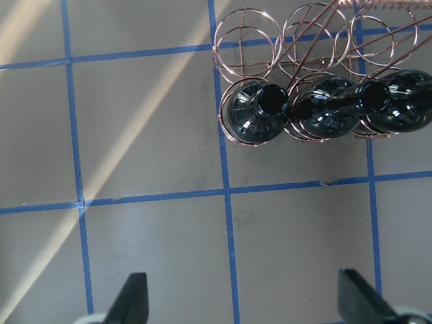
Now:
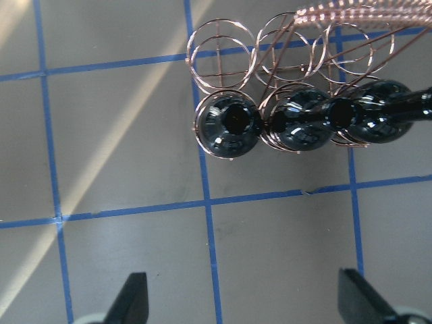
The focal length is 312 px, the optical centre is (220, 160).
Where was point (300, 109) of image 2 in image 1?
[328, 96]
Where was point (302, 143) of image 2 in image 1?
[328, 130]
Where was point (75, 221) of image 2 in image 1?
[97, 206]
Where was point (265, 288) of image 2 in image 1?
[282, 277]
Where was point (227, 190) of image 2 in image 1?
[246, 179]
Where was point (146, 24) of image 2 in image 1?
[171, 15]
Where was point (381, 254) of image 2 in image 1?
[398, 246]
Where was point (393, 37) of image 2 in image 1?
[416, 29]
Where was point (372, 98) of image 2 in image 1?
[397, 87]
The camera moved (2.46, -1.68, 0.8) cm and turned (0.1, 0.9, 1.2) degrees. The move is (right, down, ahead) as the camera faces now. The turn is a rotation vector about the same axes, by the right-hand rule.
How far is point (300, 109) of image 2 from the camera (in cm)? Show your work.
Match in image 1: (328, 96)
Lens distortion: small
Corrected for the turn = (328, 96) rotated by (-0.1, -0.9, -1.2) degrees = (321, 95)
Parallax in x = 321 - 300 = 21 px
Pixels from centre = 321 - 220 = 101 px
Depth = (focal length · move right - pixels from centre · move ahead) / parallax = (312 · 2.46 - 101 · 0.8) / 21 = (767.52 - 80.8) / 21 = 686.72 / 21 = 32.7 cm
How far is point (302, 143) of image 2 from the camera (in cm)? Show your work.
Match in image 1: (328, 130)
Lens distortion: small
Corrected for the turn = (328, 130) rotated by (-0.1, -0.9, -1.2) degrees = (322, 129)
Parallax in x = 322 - 302 = 20 px
Pixels from centre = 322 - 220 = 102 px
Depth = (focal length · move right - pixels from centre · move ahead) / parallax = (312 · 2.46 - 102 · 0.8) / 20 = (767.52 - 81.6) / 20 = 685.92 / 20 = 34.3 cm
